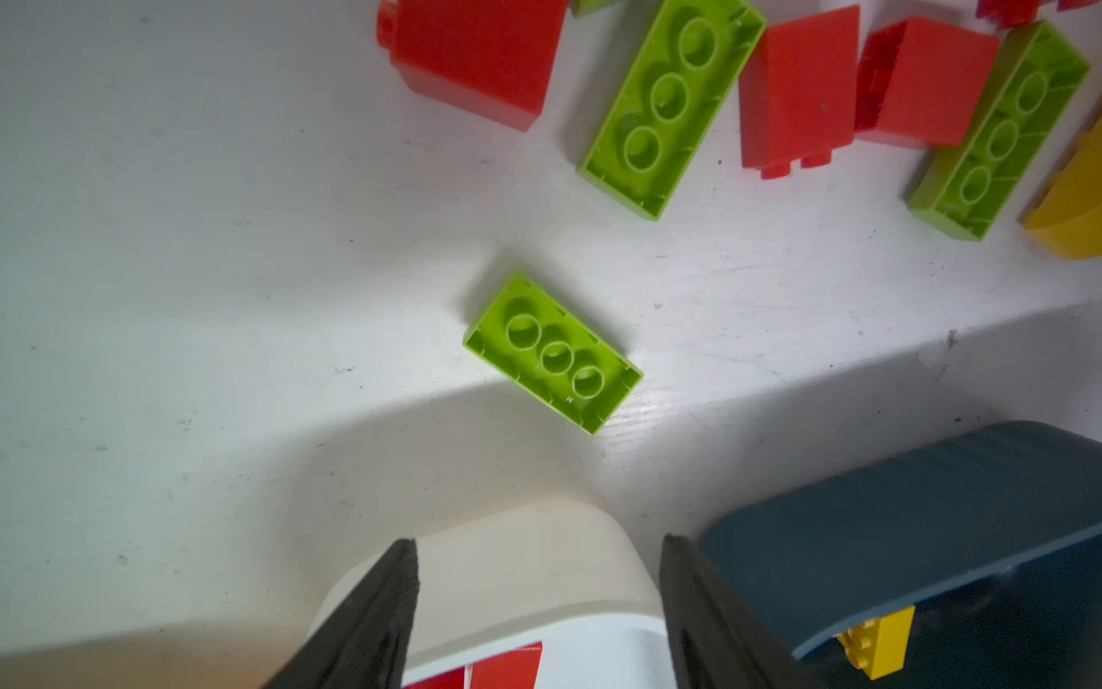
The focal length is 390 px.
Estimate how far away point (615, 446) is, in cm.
17.6
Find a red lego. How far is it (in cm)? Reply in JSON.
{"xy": [472, 51], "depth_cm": 9.5}
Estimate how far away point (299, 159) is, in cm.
12.2
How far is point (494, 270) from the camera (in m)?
0.143
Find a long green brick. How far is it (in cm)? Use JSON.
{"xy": [526, 336], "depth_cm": 14.3}
